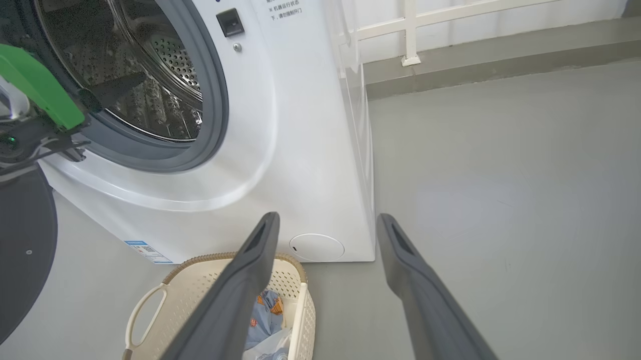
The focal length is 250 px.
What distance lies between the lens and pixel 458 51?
38.35 inches

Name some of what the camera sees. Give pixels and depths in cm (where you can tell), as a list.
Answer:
- washing machine door (22, 250)
- basket (195, 285): 46.9 cm

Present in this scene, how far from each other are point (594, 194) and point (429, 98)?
0.565m

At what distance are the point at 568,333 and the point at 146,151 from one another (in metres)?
0.701

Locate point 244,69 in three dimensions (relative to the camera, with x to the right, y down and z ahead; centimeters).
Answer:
(-8.0, -11.9, 26.2)

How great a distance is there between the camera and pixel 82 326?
570 millimetres

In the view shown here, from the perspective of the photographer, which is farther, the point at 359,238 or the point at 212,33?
the point at 359,238

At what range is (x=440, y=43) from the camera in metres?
1.027

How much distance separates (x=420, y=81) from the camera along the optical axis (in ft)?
3.066

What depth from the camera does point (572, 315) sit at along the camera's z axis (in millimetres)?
353

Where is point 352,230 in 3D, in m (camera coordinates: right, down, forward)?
(0.055, 0.084, 0.413)

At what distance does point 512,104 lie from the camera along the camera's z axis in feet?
2.487

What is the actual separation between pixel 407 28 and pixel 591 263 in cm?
88.6

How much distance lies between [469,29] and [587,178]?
76.8 centimetres

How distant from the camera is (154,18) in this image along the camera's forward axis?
524 mm

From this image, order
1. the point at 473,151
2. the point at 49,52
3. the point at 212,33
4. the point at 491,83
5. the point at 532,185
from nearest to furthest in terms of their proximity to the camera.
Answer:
the point at 212,33 < the point at 49,52 < the point at 532,185 < the point at 473,151 < the point at 491,83

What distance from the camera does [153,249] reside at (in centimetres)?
56.6

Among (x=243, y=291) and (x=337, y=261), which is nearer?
(x=243, y=291)
